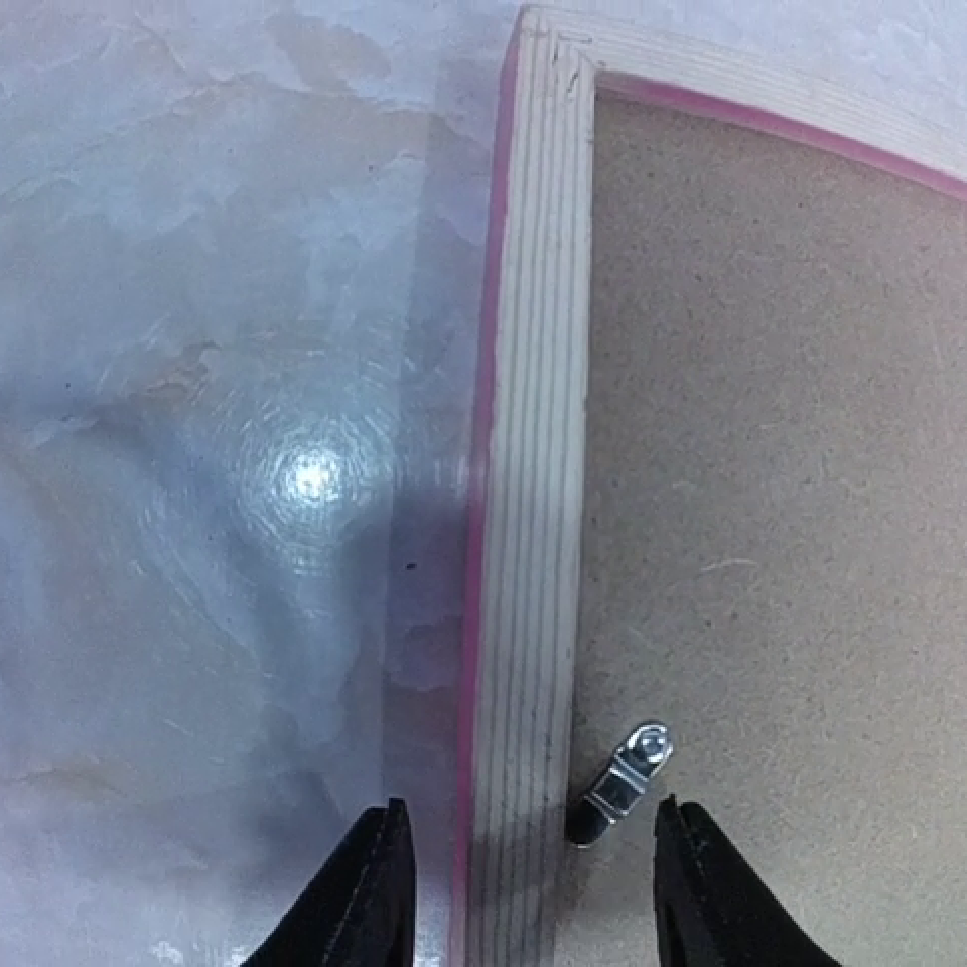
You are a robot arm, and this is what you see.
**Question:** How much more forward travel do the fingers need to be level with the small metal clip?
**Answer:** 0.015 m

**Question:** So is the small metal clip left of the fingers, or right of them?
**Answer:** right

